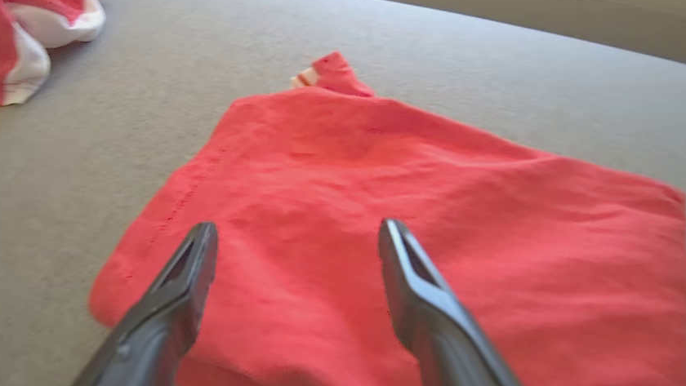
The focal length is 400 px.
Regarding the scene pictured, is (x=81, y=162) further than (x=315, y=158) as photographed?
Yes

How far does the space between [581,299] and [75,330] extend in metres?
0.211

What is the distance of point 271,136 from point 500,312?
0.419 feet

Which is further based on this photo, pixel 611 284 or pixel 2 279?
pixel 2 279

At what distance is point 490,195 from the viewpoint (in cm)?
17.6

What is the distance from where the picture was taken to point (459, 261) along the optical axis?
16.2 centimetres

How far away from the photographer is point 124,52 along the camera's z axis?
30.6 cm

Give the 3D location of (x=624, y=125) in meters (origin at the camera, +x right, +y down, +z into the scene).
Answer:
(0.167, -0.041, 0.261)

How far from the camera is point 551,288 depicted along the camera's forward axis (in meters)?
0.154

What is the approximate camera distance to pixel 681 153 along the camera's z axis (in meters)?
0.247

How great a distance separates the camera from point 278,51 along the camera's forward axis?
0.306 meters

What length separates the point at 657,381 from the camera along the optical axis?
13.4cm

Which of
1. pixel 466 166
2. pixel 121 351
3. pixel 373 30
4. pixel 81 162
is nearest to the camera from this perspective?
pixel 121 351

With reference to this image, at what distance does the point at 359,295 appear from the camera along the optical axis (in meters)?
0.154

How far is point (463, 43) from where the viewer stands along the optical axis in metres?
0.323

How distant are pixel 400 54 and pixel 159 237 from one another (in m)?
0.221

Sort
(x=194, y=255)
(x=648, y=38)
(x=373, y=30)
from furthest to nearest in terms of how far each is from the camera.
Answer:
(x=648, y=38) → (x=373, y=30) → (x=194, y=255)

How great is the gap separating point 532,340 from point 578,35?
18.86 inches

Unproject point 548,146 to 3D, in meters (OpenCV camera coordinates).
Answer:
(0.115, -0.026, 0.244)

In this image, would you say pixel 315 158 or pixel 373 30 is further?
pixel 373 30

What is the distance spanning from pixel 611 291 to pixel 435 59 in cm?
20.2

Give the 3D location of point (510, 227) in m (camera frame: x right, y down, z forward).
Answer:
(0.067, 0.014, 0.172)

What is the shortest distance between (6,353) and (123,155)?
12.2cm
